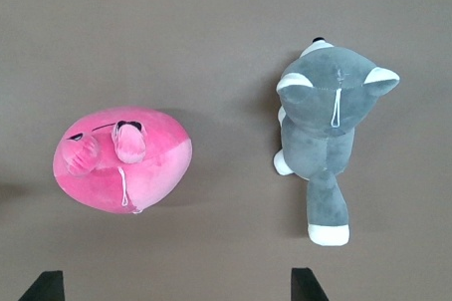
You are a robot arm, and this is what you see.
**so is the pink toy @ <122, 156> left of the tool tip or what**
yes

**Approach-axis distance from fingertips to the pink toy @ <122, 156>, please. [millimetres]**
269 millimetres

